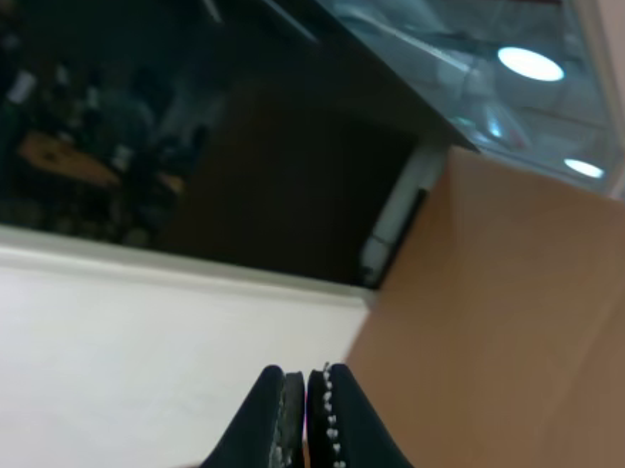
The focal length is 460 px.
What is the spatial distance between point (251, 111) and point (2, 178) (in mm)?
356

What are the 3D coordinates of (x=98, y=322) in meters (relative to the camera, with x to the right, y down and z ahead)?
(-0.276, 0.114, 0.594)

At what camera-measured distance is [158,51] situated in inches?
23.50

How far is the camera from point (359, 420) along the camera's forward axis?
0.225 ft

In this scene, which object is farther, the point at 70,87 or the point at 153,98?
the point at 153,98

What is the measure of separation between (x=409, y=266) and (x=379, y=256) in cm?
8.0

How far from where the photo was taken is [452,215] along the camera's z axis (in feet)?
3.178

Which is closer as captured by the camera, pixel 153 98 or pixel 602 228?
pixel 153 98

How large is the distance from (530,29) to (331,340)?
3.646 ft

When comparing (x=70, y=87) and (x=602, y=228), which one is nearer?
(x=70, y=87)

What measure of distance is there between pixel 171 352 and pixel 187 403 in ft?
0.409

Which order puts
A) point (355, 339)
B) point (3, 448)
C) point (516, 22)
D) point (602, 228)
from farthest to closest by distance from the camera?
point (516, 22), point (355, 339), point (602, 228), point (3, 448)

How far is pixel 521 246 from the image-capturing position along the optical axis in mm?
880

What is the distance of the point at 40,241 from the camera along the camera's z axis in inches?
20.86

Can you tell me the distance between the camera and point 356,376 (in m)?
1.050

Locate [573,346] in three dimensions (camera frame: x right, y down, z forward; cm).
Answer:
(45.5, 19.6, 81.0)

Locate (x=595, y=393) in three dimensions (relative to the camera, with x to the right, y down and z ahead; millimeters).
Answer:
(478, 269, 782)

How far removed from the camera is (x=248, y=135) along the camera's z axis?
742mm

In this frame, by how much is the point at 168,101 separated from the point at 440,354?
2.290 ft

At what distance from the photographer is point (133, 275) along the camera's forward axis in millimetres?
602

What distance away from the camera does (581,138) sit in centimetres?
207.1

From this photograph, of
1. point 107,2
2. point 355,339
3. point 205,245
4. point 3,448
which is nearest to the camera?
point 107,2

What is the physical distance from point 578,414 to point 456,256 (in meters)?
0.346
